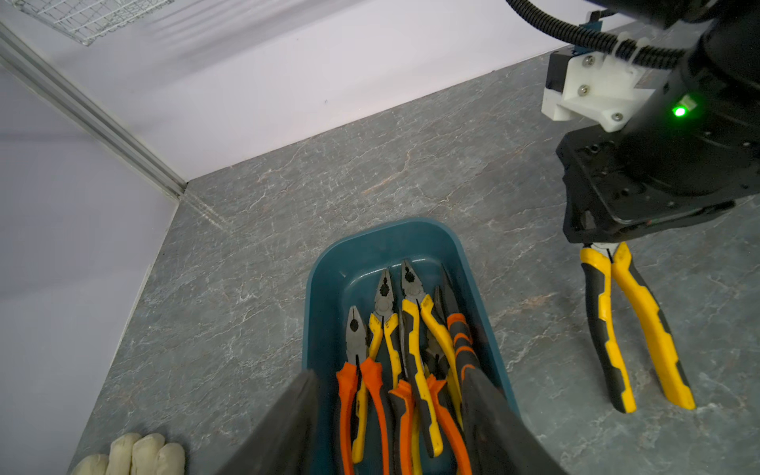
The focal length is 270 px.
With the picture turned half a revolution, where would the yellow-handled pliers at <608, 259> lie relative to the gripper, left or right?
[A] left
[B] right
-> A
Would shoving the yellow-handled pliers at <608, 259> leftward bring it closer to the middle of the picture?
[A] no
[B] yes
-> B
